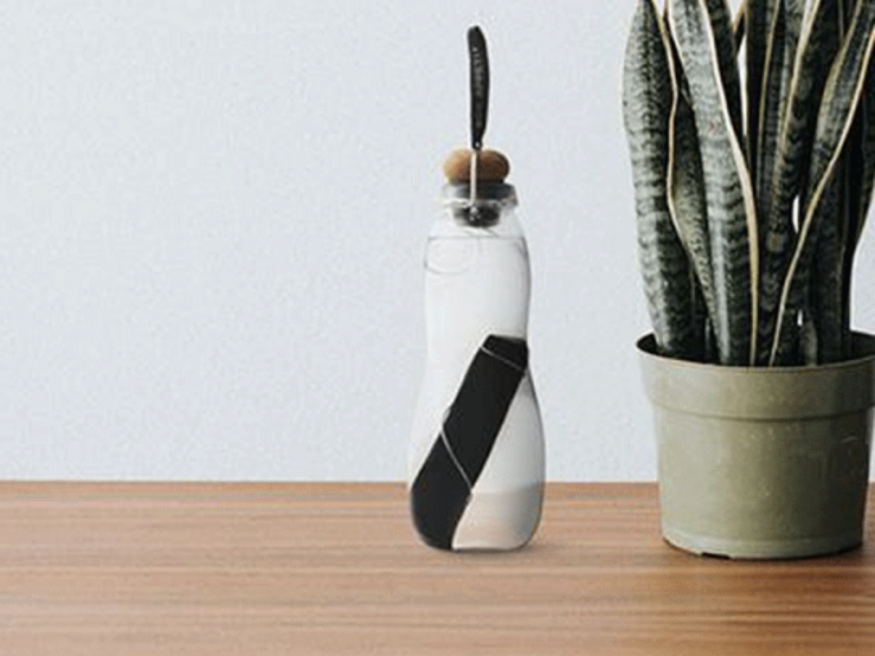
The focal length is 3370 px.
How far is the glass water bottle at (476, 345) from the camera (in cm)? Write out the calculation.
Opposite edges: (483, 192), (480, 551)
Real size ≈ 27.8 cm
Size in the image = sqrt((483 - 480)^2 + (551 - 192)^2) = 359 px
Depth = focal length * real size / size in the image = 3370 * 27.8 / 359 = 261.0 cm
